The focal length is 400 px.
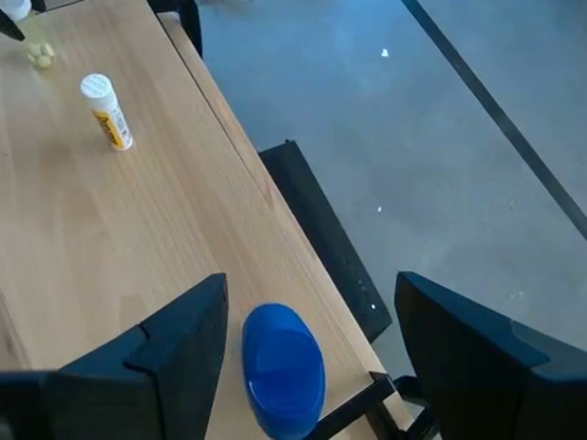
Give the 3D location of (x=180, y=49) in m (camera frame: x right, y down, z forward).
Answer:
(-0.100, -0.150, 0.344)

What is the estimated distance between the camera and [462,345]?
0.076 m

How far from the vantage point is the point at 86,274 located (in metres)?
0.273

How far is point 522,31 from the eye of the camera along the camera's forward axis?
185.1 centimetres

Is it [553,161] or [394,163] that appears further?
[553,161]

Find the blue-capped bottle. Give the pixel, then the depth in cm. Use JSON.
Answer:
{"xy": [285, 366], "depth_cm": 19.1}

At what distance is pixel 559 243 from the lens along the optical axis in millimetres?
1527

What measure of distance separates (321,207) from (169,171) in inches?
23.82

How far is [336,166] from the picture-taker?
144.1cm

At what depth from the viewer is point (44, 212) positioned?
0.281 meters

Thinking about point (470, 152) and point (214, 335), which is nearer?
point (214, 335)

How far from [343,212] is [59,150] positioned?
1.150 m

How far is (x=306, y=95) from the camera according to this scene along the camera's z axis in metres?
1.515

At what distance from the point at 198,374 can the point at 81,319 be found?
229 millimetres

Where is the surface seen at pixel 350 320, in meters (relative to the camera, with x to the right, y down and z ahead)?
(0.042, 0.076, 0.299)

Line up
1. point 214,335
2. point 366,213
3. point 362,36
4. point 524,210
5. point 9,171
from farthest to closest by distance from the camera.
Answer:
point 362,36 > point 524,210 > point 366,213 > point 9,171 > point 214,335

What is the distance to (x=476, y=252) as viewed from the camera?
144.3 cm

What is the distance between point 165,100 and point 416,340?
0.976ft
